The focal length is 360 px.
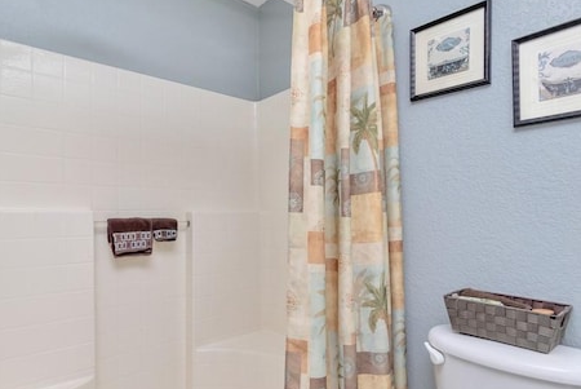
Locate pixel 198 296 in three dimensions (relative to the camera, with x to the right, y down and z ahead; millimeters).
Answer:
(-482, 531, 1777)

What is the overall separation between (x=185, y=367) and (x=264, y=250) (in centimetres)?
76

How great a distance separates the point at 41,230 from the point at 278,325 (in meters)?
1.26

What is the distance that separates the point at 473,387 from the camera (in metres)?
0.99

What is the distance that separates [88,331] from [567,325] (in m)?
1.68

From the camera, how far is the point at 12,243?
125 centimetres

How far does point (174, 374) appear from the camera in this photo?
5.65 ft

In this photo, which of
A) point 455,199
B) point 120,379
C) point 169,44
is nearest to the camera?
point 455,199

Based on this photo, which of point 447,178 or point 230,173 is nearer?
point 447,178

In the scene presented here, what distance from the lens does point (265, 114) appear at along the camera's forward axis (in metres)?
2.13

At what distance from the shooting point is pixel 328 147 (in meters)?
1.21

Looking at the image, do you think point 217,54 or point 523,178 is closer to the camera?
point 523,178

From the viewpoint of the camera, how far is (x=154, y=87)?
1761 millimetres

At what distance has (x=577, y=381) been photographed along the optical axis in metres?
0.85

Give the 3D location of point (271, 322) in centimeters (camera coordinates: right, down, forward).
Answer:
(-11, 74, 200)

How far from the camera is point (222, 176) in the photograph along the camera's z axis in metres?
1.99

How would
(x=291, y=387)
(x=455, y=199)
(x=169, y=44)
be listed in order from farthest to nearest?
(x=169, y=44)
(x=455, y=199)
(x=291, y=387)

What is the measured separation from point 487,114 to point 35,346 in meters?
1.81

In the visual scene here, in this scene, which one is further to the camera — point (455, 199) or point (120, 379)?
point (120, 379)

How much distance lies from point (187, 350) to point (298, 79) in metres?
1.45

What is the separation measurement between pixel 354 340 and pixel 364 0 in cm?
113

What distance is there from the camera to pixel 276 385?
1.66 metres

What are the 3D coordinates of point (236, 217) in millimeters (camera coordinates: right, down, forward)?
(-310, 136, 1993)
